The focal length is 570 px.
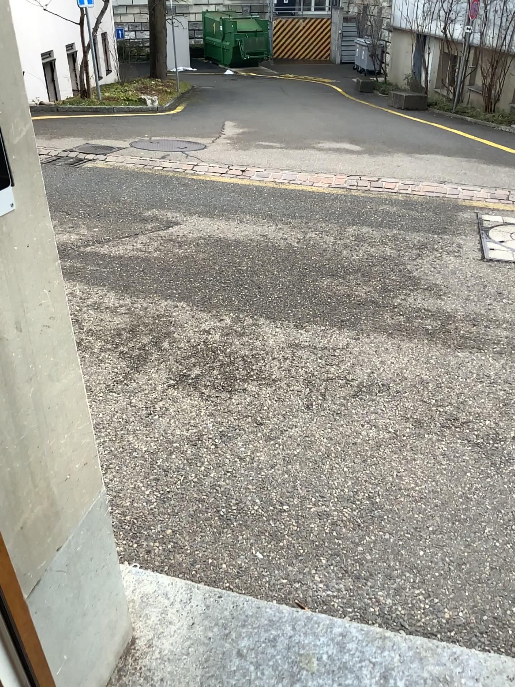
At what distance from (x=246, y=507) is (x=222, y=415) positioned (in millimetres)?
543

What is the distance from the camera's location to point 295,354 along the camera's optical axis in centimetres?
299

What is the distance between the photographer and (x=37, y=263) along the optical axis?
0.90 meters

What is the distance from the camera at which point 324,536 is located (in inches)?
77.0

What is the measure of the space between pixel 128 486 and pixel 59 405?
119cm

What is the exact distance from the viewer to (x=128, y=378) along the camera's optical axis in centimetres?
274

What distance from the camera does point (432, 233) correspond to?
4.68 m

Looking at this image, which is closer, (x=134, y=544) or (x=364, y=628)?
(x=364, y=628)

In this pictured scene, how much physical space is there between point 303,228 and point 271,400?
94.2 inches

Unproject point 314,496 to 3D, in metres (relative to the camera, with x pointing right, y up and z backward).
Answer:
(0.21, -0.60, -2.12)

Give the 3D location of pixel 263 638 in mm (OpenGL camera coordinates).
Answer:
(17, -796, -1500)

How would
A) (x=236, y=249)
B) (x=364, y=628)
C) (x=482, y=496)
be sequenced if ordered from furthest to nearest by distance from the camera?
(x=236, y=249) → (x=482, y=496) → (x=364, y=628)

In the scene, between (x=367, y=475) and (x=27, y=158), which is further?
(x=367, y=475)

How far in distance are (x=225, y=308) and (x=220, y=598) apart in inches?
79.5

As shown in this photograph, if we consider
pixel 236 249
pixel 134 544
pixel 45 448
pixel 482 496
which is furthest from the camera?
pixel 236 249

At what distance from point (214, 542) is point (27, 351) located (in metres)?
1.24

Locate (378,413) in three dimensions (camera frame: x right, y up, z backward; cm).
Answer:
(55, -35, -258)

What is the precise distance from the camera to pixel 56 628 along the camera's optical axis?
43.9 inches

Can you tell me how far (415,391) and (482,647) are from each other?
1279 mm

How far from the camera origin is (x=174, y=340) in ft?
10.0

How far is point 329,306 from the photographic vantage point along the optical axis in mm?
3494

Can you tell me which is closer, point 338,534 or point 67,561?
point 67,561

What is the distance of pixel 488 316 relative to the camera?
3.43 m
